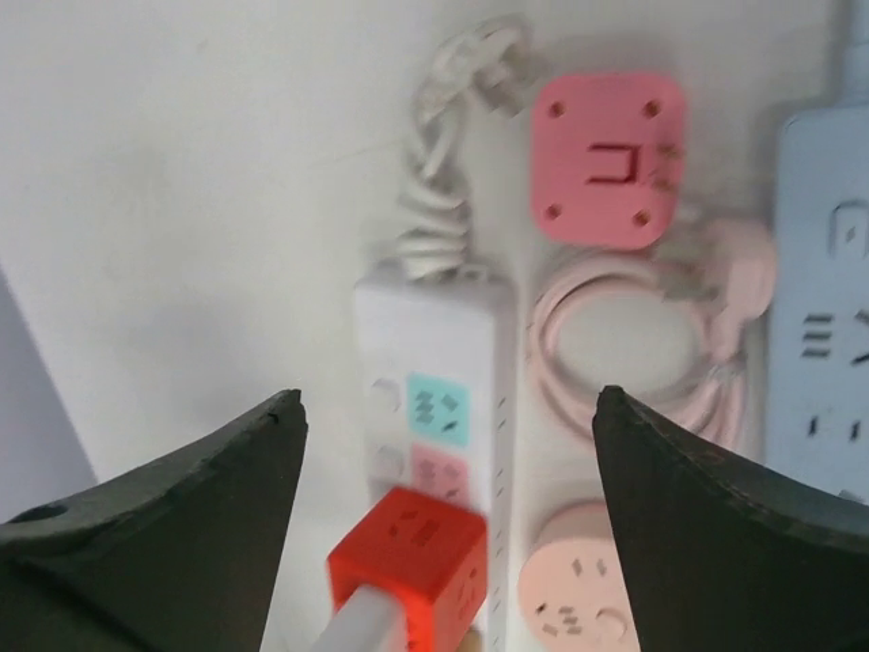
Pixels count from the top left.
The answer for where the white power strip near (435, 340) is vertically in the image relative to the pink square plug near (608, 159) is down.
Since the white power strip near (435, 340) won't move, the pink square plug near (608, 159) must go to the left in the image to meet it.
